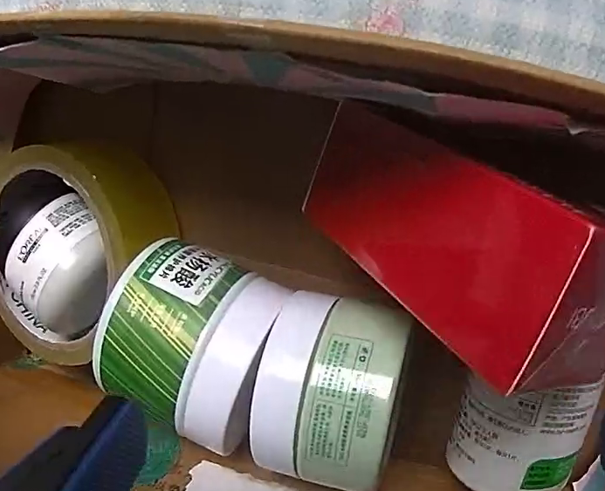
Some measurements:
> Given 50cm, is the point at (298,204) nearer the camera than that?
Yes.
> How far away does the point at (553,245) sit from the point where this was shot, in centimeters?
10.7cm.
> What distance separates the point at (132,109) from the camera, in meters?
0.218m.
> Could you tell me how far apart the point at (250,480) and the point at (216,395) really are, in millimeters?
50mm.
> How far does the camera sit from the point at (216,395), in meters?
0.165m.
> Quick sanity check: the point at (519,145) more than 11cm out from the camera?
Yes.
